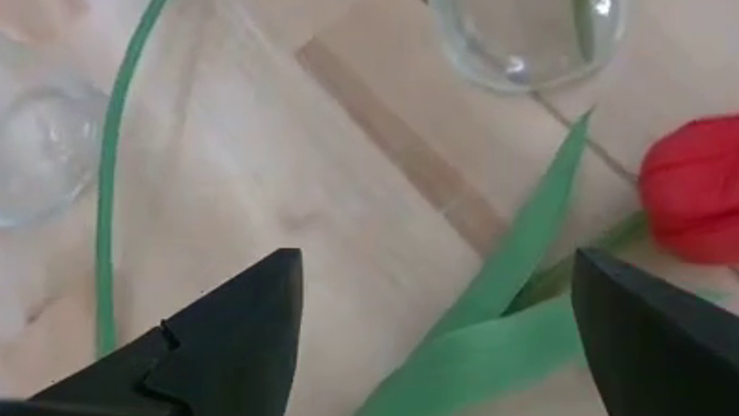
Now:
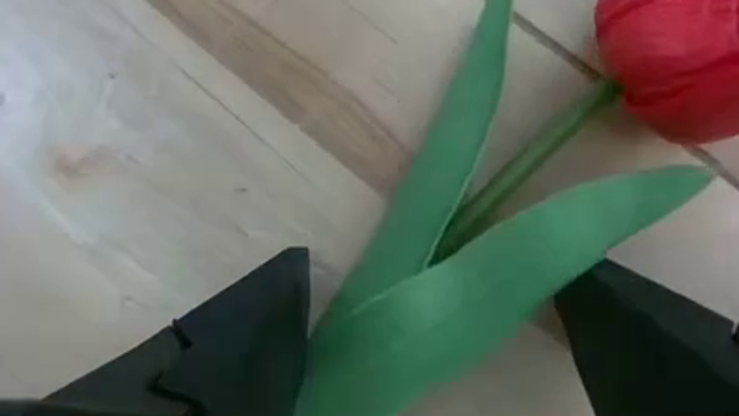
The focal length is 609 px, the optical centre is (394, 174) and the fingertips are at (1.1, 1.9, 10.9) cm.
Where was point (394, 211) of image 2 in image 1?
[482, 276]
